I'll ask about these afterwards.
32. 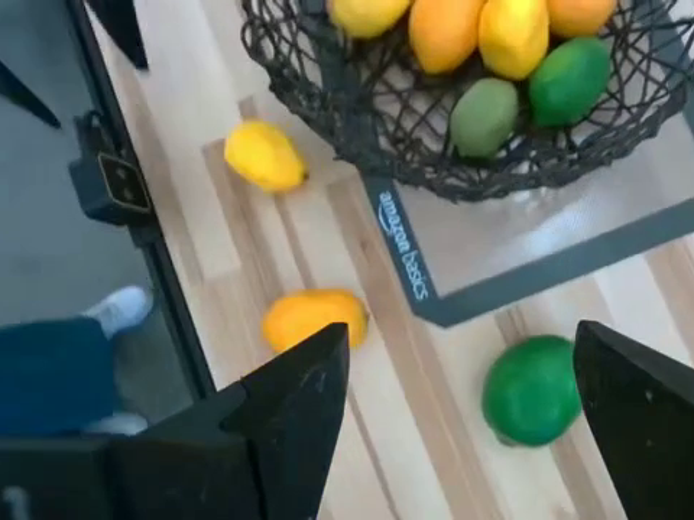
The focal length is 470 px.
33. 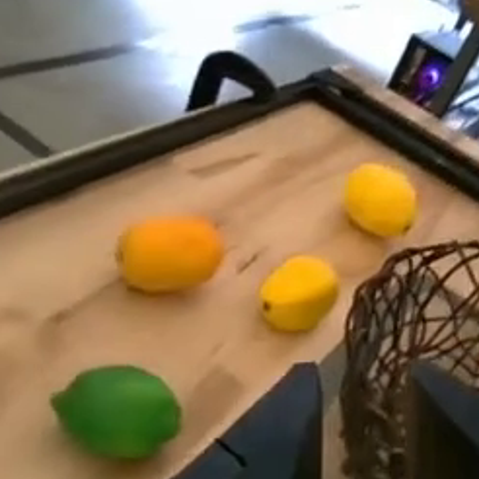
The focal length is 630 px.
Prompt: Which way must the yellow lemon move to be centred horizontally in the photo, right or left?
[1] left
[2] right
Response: 1

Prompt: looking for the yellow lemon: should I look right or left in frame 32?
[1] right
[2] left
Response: 1

